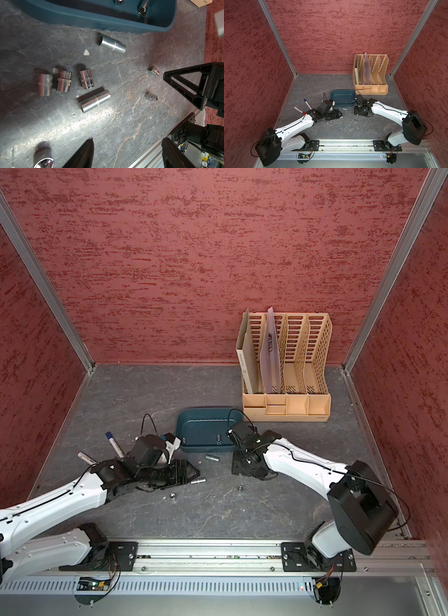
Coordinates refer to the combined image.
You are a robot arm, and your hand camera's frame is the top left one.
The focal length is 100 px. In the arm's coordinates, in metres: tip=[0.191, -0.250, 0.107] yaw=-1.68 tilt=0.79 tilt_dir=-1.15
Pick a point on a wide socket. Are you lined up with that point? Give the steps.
Wide socket: at (43, 162)
Going straight down, the gripper lands at: (88, 113)
Gap right in the image ≈ -0.059 m
Gap up in the image ≈ -0.037 m
Image right, in the arm's axes = (cos(yaw), sin(yaw)) = (cos(-1.68), sin(-1.68)) = (-0.109, -0.994)
Image up, in the arm's axes = (-sin(yaw), cos(yaw)) = (0.994, -0.109)
Move = gap right × image right + gap up × image up = -0.059 × (-0.109, -0.994) + (-0.037) × (0.994, -0.109) = (-0.030, 0.063) m
Target = tip + move = (0.191, -0.250) + (-0.030, 0.063) = (0.161, -0.187) m
Length of the move = √((-0.030)² + 0.063²) = 0.070 m
Lined up (within 0.02 m)? 0.070 ≥ 0.02, so no
